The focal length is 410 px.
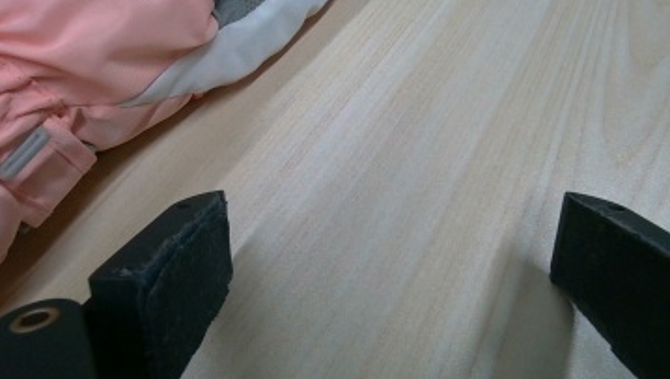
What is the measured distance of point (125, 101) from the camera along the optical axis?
0.320 ft

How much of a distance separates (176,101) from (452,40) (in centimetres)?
9.2

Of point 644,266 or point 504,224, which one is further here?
point 504,224

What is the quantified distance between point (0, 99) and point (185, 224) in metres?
0.046

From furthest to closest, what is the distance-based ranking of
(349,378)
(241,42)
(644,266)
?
1. (241,42)
2. (349,378)
3. (644,266)

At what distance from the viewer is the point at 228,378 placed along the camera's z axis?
0.302 feet

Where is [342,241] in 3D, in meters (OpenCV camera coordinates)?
(0.002, 0.014, 0.106)

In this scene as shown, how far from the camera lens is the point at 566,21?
0.462ft

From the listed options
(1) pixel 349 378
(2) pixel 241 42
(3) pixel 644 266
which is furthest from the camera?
(2) pixel 241 42

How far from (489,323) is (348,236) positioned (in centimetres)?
4.1

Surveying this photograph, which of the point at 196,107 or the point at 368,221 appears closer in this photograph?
the point at 368,221

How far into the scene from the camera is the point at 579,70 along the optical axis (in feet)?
0.426

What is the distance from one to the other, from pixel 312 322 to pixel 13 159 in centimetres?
7.1

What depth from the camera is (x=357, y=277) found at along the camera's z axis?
0.333 feet

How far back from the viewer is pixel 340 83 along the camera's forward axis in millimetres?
131

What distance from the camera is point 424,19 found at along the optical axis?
0.144 meters

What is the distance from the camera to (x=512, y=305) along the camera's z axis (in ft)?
0.316

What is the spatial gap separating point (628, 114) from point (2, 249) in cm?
16.6

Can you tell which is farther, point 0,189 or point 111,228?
point 111,228

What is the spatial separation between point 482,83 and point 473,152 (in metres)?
0.028

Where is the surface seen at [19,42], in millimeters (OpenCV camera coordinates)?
(-62, -29, 82)

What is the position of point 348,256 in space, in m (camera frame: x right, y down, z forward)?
(0.003, 0.017, 0.104)

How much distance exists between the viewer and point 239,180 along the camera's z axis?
11.6 cm
